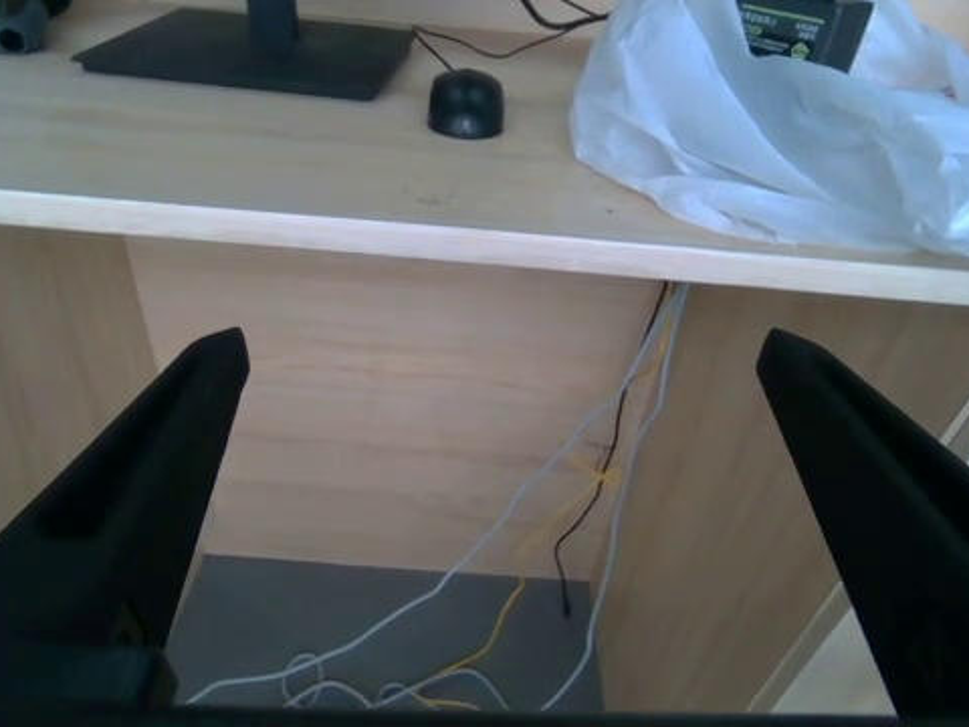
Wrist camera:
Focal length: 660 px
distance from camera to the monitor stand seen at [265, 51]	50 cm
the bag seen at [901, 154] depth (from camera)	25 cm
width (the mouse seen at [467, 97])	5 cm
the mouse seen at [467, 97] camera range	41 cm
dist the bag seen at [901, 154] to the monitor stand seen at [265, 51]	44 cm
